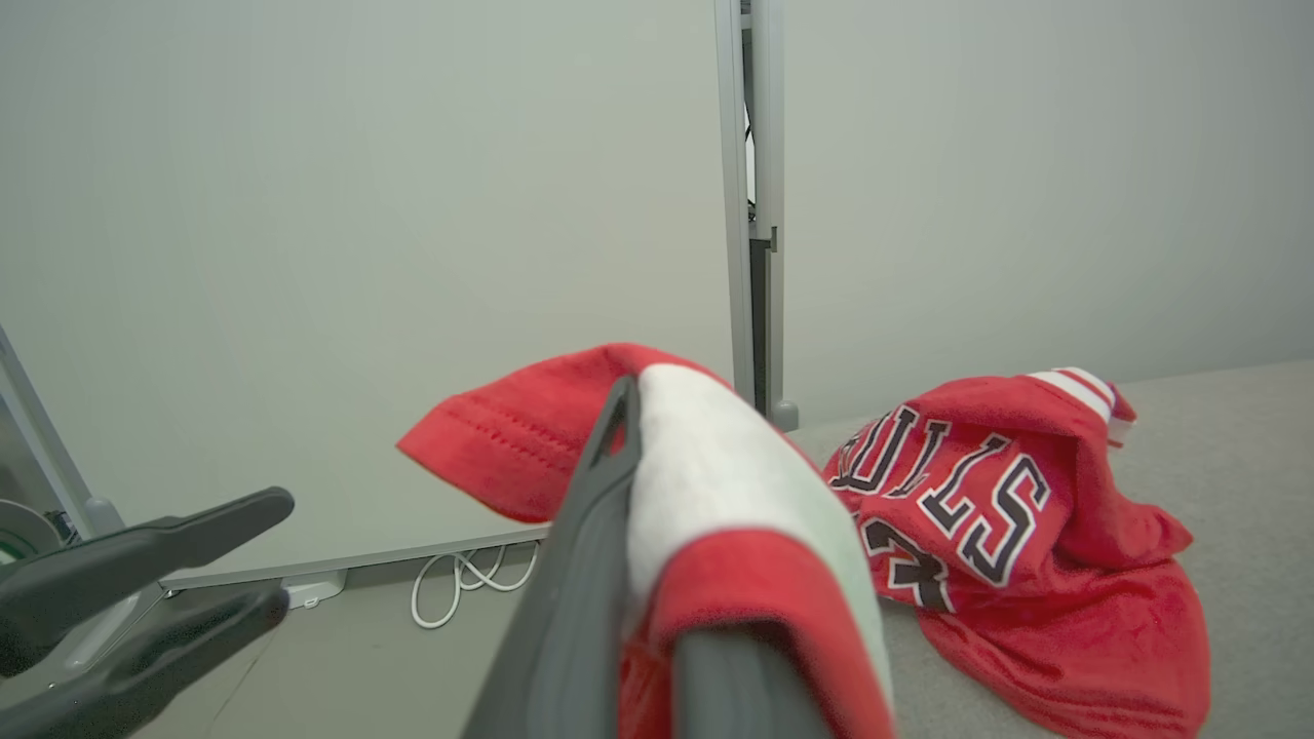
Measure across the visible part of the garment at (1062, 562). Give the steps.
True size ≈ 14.1 cm
Edges: (922, 627), (1168, 514)
Size in the image = √((1168 − 922)² + (627 − 514)²) = 271 px
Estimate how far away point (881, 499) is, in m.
0.279
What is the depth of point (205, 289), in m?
0.620
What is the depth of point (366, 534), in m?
0.776
